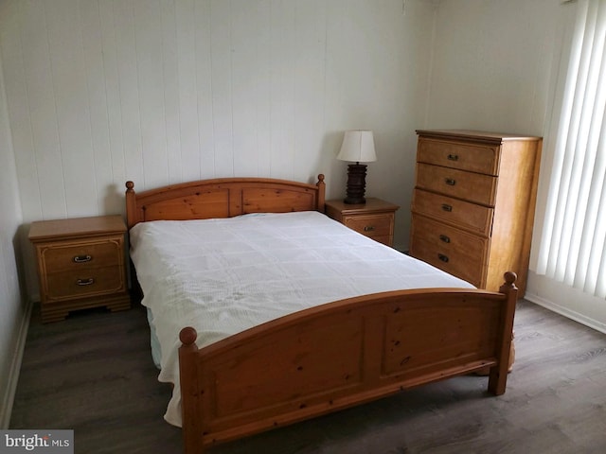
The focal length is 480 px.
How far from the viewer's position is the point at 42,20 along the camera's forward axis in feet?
9.90

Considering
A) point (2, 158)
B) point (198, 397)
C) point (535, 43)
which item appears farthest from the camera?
point (535, 43)

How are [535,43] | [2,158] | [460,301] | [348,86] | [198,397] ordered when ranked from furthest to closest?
[348,86] → [535,43] → [2,158] → [460,301] → [198,397]

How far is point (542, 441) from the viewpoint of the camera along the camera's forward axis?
208 centimetres

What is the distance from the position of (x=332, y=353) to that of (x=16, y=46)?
108 inches

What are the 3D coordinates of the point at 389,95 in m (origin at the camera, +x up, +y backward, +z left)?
(1.17, -4.20, -0.77)

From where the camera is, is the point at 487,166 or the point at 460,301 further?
the point at 487,166

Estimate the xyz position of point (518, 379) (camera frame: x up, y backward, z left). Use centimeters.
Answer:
(-82, -254, -115)

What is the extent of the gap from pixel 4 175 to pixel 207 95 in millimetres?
1475

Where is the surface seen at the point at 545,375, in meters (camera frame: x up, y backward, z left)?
(-0.81, -2.59, -1.32)

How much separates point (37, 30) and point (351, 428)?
118 inches

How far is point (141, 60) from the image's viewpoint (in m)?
3.32

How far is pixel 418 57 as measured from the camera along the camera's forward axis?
4234 millimetres

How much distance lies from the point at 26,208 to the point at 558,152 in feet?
11.8

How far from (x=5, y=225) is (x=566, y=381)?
320cm

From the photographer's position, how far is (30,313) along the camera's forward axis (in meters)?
3.16

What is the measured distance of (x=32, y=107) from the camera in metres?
3.10

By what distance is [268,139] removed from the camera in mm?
3838

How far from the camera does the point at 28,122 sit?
122 inches

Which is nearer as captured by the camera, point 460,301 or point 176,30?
point 460,301

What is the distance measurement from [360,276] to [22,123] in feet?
7.90

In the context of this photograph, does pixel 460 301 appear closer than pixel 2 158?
Yes

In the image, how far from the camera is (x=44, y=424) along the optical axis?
6.92 ft
